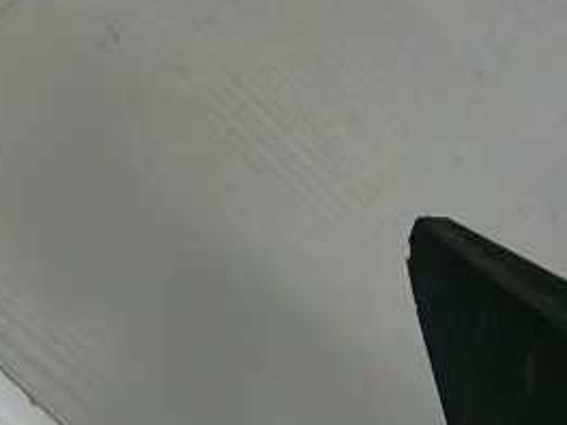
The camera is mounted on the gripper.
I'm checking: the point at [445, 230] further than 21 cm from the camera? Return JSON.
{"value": false}
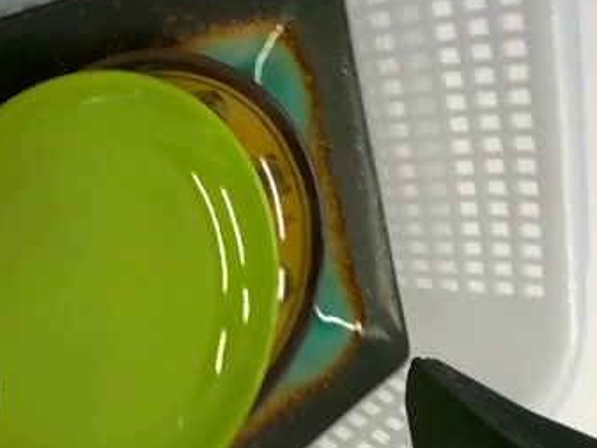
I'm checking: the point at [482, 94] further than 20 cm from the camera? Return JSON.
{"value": true}
